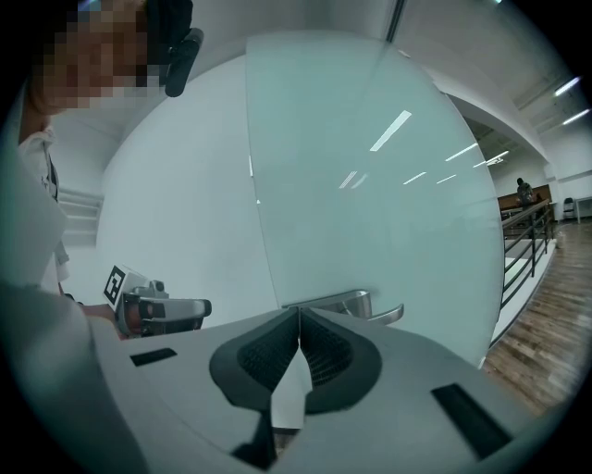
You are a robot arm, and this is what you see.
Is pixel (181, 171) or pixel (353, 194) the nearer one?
Pretty sure it's pixel (353, 194).
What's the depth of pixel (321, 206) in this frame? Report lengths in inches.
Its depth is about 10.8 inches.
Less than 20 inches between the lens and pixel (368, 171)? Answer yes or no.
Yes
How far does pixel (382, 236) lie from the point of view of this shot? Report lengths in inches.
Roughly 10.5 inches.
